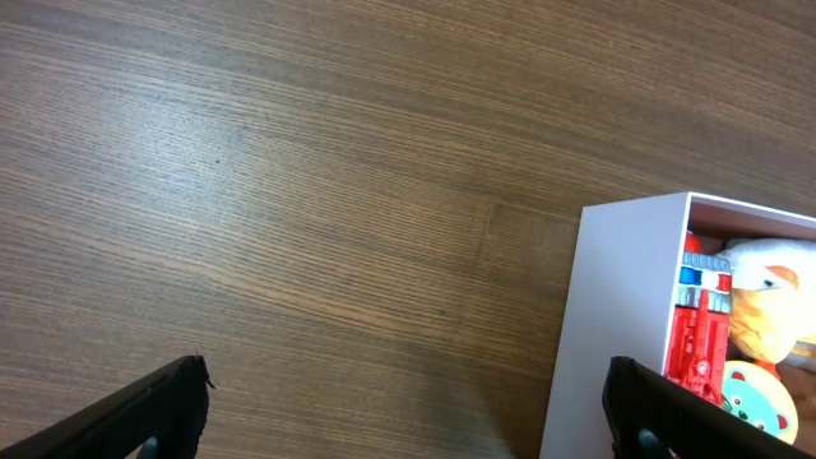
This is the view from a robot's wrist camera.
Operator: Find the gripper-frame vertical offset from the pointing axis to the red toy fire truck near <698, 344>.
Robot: 7.1 cm down.
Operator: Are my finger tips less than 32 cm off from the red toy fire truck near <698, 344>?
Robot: Yes.
